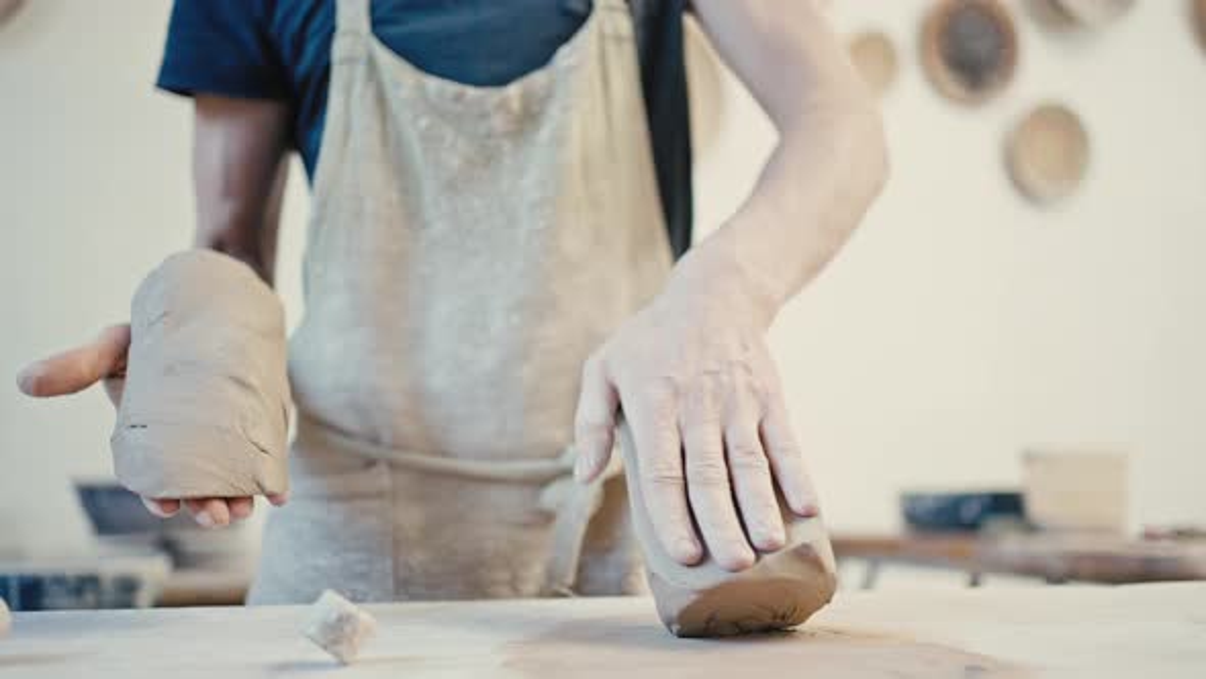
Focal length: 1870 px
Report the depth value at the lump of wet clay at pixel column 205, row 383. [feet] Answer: roughly 3.9 ft
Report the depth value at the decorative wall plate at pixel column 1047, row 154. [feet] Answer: roughly 12.0 ft
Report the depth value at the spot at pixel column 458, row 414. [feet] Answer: roughly 4.8 ft
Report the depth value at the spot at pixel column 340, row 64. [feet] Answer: roughly 5.0 ft
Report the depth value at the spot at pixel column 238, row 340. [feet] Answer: roughly 4.0 ft
